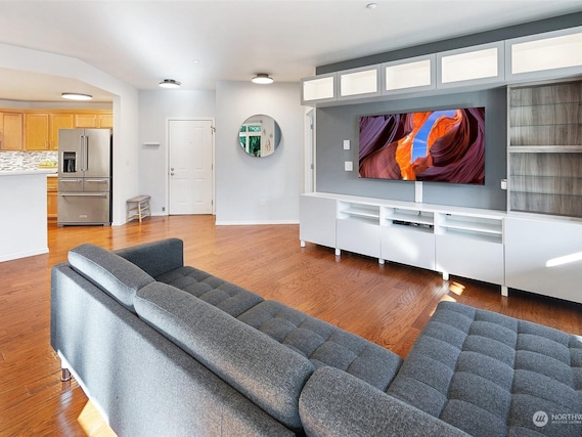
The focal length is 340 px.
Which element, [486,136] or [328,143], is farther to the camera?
[328,143]

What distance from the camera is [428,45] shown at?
13.1 feet

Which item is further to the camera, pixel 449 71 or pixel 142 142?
pixel 142 142

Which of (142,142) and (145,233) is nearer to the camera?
(145,233)

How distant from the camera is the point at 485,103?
3.57m

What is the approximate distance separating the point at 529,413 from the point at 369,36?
3.81 metres

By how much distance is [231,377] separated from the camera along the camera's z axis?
0.87 metres

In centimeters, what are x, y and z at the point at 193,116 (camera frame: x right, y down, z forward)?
(-209, -220, 734)

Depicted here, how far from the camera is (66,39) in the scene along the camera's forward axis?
3.98m

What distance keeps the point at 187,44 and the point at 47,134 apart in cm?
482

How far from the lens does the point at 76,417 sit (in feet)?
5.17

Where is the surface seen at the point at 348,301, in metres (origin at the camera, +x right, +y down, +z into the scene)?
(0.49, 0.72, 2.99)

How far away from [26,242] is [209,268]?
2408 millimetres

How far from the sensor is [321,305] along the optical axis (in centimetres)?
289

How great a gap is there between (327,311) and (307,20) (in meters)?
2.81

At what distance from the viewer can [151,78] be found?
601 cm

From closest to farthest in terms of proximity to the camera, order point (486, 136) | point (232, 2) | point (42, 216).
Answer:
point (232, 2) → point (486, 136) → point (42, 216)

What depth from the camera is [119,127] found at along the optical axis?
6.33 m

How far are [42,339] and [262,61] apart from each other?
4.25 m

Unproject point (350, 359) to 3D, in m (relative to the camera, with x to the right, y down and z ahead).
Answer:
(0.24, 0.56, 1.38)

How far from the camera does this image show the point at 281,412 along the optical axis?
0.77 metres

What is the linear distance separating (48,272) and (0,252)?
0.90 meters

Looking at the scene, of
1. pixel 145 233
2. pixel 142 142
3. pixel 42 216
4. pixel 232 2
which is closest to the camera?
pixel 232 2
